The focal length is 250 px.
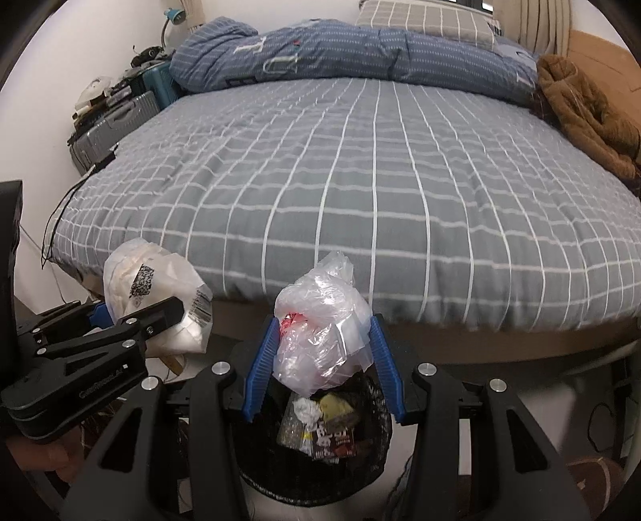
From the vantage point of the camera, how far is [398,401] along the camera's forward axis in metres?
0.063

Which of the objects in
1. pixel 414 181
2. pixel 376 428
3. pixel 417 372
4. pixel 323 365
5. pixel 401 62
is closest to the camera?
pixel 417 372

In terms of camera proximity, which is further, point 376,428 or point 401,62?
point 401,62

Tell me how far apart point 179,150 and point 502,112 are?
0.895m

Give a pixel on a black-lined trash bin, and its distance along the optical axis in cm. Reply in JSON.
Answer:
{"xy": [373, 453], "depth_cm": 29.9}

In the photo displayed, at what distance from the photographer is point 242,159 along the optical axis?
12.85 inches

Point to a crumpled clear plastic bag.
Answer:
(321, 337)

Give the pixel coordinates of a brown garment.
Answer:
(589, 112)

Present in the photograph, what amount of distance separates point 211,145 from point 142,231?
19.9 centimetres

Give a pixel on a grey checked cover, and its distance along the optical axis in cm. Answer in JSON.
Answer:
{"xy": [361, 192], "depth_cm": 23.6}

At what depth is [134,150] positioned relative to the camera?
46.8cm

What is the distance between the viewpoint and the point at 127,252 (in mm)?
144

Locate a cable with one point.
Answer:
(53,224)

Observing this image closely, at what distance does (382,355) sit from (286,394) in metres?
0.483

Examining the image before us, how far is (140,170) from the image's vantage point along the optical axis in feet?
1.169

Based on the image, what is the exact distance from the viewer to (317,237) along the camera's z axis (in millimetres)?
216

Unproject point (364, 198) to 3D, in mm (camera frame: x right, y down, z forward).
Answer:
(37, -60, 230)

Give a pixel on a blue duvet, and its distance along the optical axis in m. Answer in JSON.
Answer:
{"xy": [321, 52], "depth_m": 0.639}

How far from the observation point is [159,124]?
24.40 inches

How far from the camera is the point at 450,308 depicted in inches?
7.93

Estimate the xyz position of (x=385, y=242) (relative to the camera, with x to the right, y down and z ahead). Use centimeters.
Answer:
(5.1, -1.6, 20.6)

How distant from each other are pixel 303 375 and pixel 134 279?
0.415ft

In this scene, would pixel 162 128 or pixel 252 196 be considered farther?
pixel 162 128
